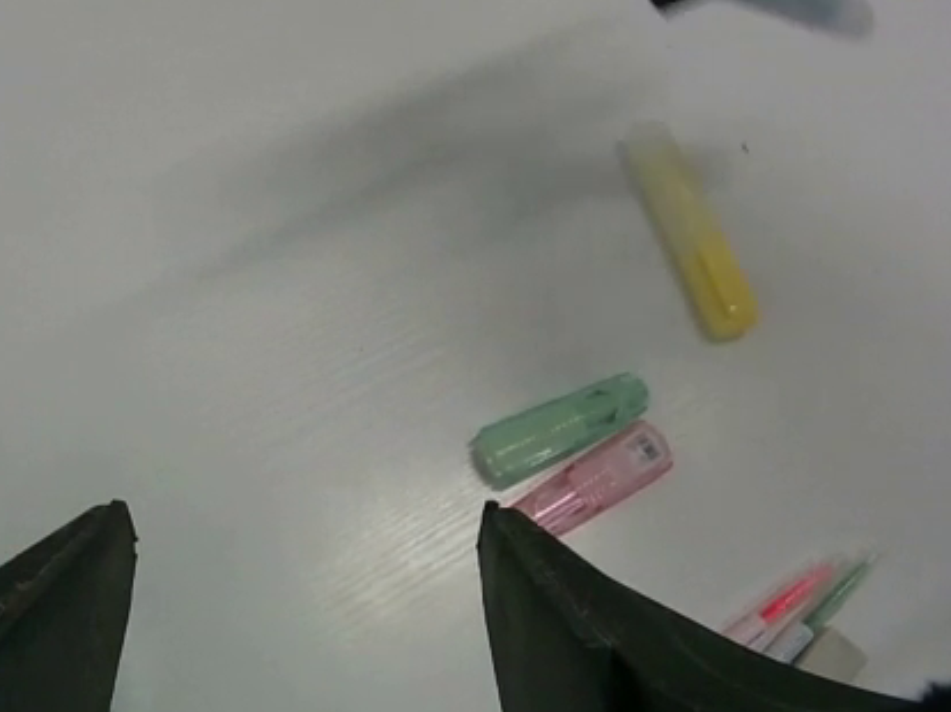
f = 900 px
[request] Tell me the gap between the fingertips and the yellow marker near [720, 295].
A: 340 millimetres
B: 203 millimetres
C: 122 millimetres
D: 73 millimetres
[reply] A: 340 millimetres
